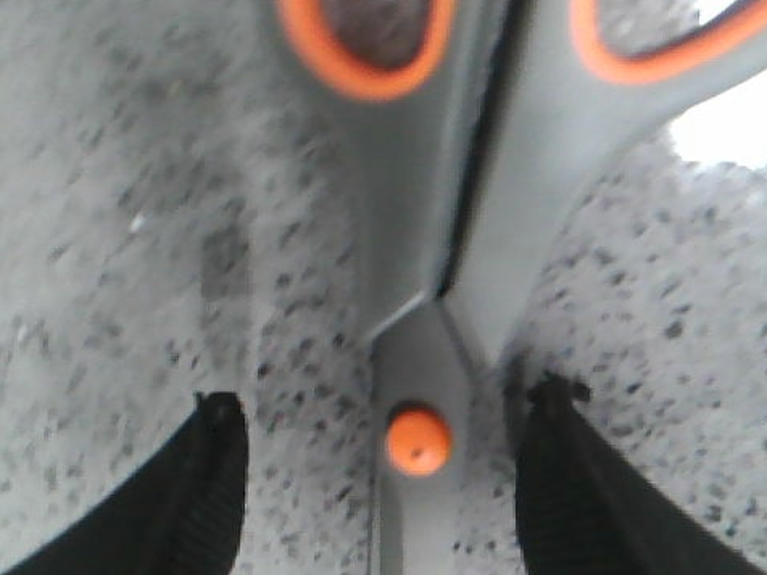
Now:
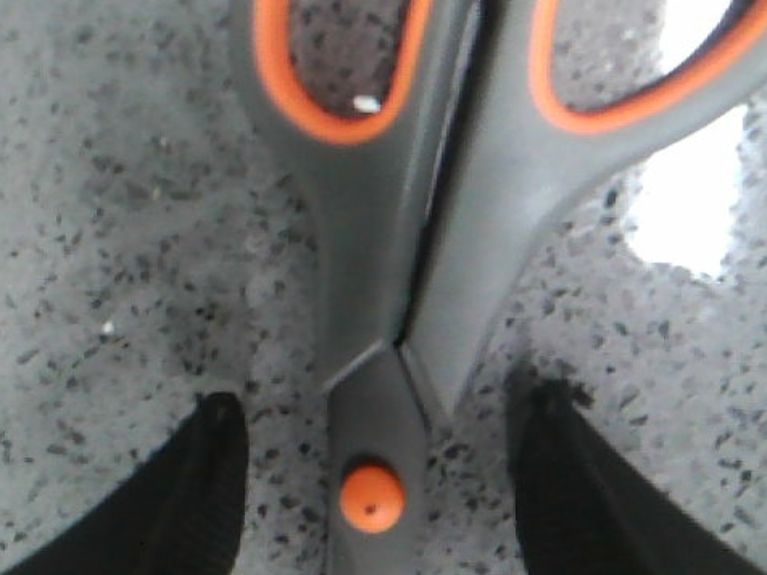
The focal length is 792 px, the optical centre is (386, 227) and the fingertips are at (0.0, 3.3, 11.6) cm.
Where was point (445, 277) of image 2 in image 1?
[488, 230]
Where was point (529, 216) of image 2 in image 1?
[572, 170]
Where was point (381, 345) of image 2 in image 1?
[423, 296]
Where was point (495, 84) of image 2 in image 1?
[535, 32]
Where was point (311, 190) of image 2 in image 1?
[344, 142]
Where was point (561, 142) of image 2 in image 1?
[607, 92]
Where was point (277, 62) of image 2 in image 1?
[305, 7]
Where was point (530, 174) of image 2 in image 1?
[574, 127]
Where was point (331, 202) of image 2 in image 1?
[364, 155]
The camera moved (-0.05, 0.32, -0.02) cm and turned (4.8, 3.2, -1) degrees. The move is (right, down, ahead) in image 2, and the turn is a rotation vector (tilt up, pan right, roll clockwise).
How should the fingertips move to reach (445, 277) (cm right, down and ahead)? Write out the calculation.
In image 1: (488, 230)
Lens distortion: small
Corrected for the turn = (488, 230) rotated by (-4.8, -3.2, 1) degrees = (443, 298)
Parallax in y = 298 − 277 = 21 px
Pixels from centre = 298 − 227 = 71 px
Depth = (focal length × move down − pixels from centre × move ahead) / parallax = (792 × 0.32 − 71 × (-0.02)) / 21 = (253.44 − (-1.42)) / 21 = 254.86 / 21 = 12.1 cm
Right of the camera = (x − centre x) × depth / focal length = (445 − 386) × 12.1 / 792 = 0.9 cm
Down from the camera = (y − centre y) × depth / focal length = (277 − 227) × 12.1 / 792 = 0.8 cm
From the fingertips = (right, down, depth) − fingertips = (0.9, 0.8, 12.1) − (0.0, 3.3, 11.6) = (0.9, -2.5, 0.5) cm
Would the fingertips close on that exact spot? no
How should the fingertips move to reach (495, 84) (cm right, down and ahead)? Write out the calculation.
In image 1: (535, 32)
Lens distortion: small
Corrected for the turn = (535, 32) rotated by (-4.8, -3.2, 1) degrees = (490, 105)
Parallax in y = 105 − 84 = 21 px
Pixels from centre = 105 − 227 = -122 px
Depth = (focal length × move down − pixels from centre × move ahead) / parallax = (792 × 0.32 − (-122) × (-0.02)) / 21 = (253.44 − 2.44) / 21 = 251 / 21 = 12.0 cm
Right of the camera = (x − centre x) × depth / focal length = (495 − 386) × 12.0 / 792 = 1.7 cm
Down from the camera = (y − centre y) × depth / focal length = (84 − 227) × 12.0 / 792 = -2.2 cm
From the fingertips = (right, down, depth) − fingertips = (1.7, -2.2, 12.0) − (0.0, 3.3, 11.6) = (1.7, -5.5, 0.4) cm
Would the fingertips close on that exact spot? no
